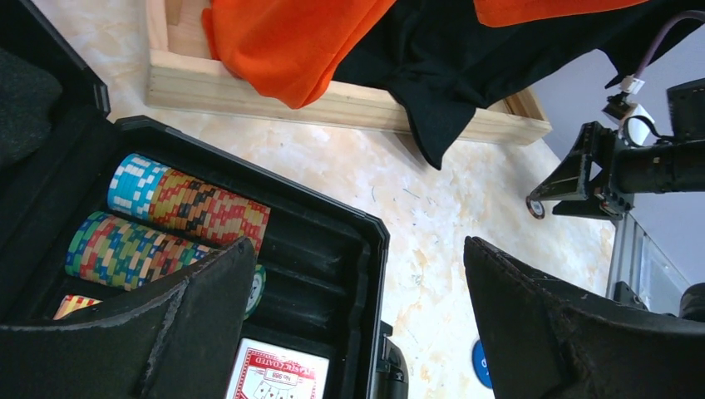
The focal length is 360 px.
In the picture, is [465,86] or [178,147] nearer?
[178,147]

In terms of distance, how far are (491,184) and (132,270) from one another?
0.449 metres

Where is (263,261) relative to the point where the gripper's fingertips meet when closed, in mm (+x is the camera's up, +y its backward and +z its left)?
(-26, -117, 70)

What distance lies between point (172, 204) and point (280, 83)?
111 mm

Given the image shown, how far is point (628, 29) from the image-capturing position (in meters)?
0.446

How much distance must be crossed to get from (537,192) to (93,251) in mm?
506

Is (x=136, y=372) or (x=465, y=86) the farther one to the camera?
(x=465, y=86)

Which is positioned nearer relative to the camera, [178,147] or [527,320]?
[527,320]

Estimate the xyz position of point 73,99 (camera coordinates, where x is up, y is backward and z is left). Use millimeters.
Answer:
(60, -211, 169)

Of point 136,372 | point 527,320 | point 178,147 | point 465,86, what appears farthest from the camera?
point 465,86

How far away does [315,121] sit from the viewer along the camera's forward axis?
0.380 m

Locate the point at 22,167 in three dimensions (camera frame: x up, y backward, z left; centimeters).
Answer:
(1.7, -18.9, 17.9)

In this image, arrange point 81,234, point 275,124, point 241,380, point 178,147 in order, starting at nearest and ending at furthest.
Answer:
1. point 81,234
2. point 241,380
3. point 178,147
4. point 275,124

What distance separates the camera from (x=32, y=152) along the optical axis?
0.193 m

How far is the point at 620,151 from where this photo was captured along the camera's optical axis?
0.444 meters

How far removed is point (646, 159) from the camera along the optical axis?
1.367ft

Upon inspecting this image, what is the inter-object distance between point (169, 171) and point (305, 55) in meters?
0.119

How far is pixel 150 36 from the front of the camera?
0.871 feet

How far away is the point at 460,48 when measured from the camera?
454 millimetres

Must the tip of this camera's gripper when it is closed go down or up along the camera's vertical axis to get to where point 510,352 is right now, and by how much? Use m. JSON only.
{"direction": "down", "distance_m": 0.025}

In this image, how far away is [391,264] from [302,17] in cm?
23.5

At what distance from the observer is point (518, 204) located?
529 millimetres

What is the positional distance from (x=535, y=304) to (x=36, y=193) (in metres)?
0.232

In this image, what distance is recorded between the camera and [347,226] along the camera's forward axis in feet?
1.003

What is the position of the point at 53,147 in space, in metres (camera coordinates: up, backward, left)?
(0.029, -0.195, 0.167)

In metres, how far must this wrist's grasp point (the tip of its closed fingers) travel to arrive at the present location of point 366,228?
0.158

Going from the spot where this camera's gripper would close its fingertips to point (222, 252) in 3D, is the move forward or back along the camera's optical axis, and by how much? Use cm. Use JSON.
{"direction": "back", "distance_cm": 2.7}
